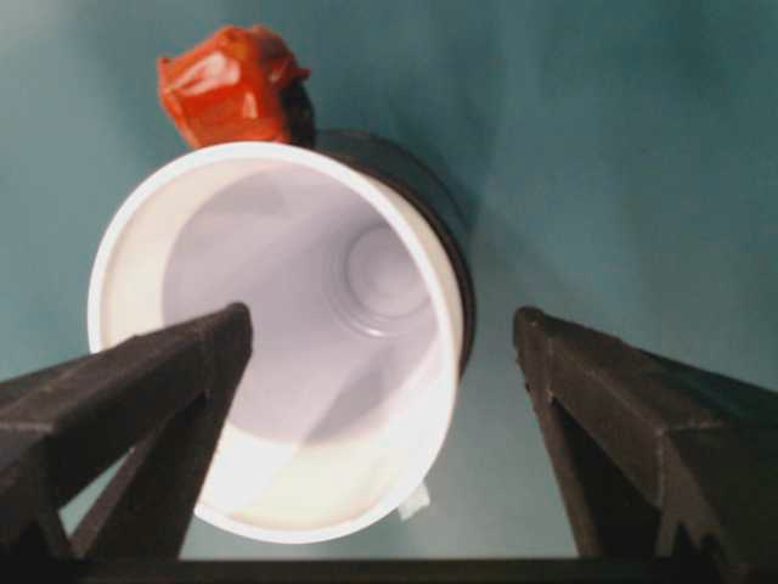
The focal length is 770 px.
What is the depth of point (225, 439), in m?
0.168
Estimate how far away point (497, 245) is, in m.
0.218
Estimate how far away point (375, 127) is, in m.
0.209
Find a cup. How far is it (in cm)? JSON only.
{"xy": [281, 342], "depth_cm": 19.0}
